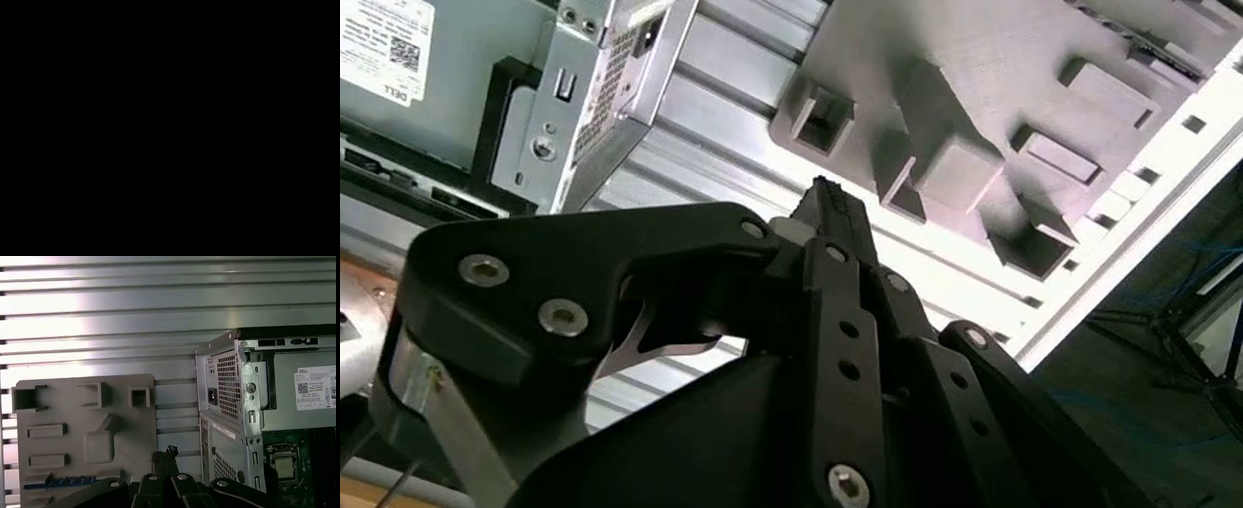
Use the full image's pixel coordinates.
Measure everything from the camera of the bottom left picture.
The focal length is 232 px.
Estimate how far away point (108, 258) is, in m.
0.382
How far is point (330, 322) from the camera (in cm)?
39.9
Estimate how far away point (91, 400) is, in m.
0.367
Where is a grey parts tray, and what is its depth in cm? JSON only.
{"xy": [85, 426], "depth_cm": 36.4}
